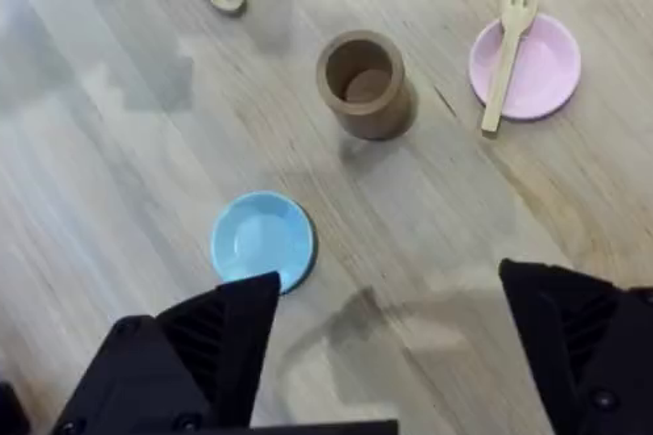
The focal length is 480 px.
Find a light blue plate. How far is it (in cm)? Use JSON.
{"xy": [263, 234], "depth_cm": 36.5}
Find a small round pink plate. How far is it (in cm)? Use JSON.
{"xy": [548, 63], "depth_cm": 35.0}
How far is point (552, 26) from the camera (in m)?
0.347
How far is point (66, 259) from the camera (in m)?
0.384
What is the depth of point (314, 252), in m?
0.359
